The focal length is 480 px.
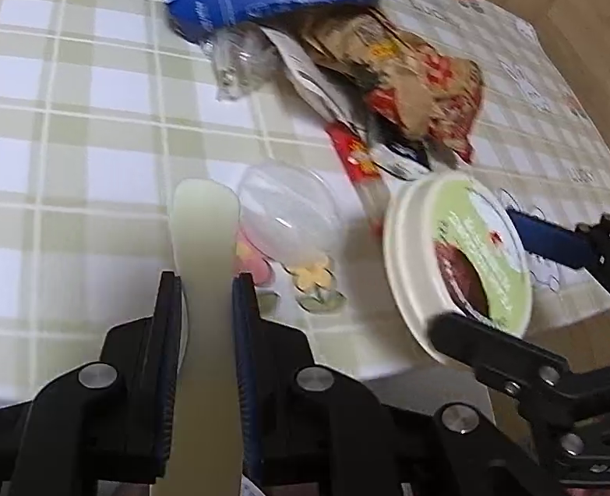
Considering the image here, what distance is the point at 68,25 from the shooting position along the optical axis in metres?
0.255

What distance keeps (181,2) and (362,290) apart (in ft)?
0.686

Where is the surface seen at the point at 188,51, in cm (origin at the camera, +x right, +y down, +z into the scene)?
(-7.6, -13.1, 29.6)

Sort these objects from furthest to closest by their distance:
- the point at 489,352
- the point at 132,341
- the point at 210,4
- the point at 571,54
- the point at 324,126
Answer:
1. the point at 571,54
2. the point at 324,126
3. the point at 210,4
4. the point at 489,352
5. the point at 132,341

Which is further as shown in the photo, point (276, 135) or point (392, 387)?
point (392, 387)

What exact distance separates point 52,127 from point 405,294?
0.190 metres

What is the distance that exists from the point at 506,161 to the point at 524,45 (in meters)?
0.423

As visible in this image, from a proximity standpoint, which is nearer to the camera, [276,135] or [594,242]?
[594,242]

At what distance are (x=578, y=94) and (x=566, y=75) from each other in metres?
0.048

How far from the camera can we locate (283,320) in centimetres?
23.8

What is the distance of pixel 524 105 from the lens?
56.0cm

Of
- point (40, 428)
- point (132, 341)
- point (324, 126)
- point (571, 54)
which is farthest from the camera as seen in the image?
point (571, 54)

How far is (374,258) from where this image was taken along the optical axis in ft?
0.947

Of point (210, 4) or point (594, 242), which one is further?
point (210, 4)

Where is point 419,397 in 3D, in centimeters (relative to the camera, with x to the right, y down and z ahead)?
(23.3, 29.6, 90.1)

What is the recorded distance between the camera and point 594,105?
771 millimetres

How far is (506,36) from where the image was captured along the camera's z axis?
2.281ft

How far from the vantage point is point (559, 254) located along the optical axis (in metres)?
0.224

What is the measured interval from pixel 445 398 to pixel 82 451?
0.973 m

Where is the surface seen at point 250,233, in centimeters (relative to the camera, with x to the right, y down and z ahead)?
(-2.9, -0.8, 25.2)

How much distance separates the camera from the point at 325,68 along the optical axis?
362 mm

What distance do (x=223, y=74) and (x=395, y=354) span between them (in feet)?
0.657

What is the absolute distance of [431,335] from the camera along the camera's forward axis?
0.586 ft
